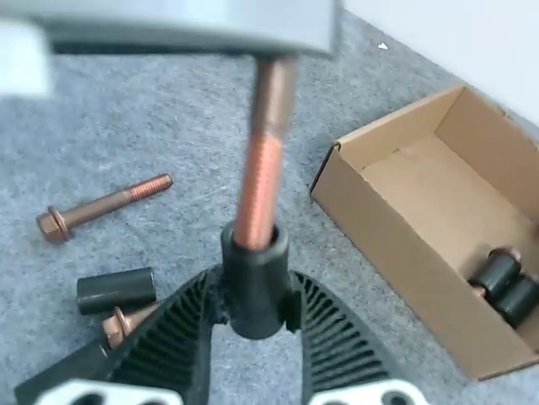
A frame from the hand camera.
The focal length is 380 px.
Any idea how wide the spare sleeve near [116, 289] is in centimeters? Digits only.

1.6

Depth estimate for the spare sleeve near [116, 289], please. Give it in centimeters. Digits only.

18.1

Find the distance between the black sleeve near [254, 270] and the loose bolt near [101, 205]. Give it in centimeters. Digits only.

14.6

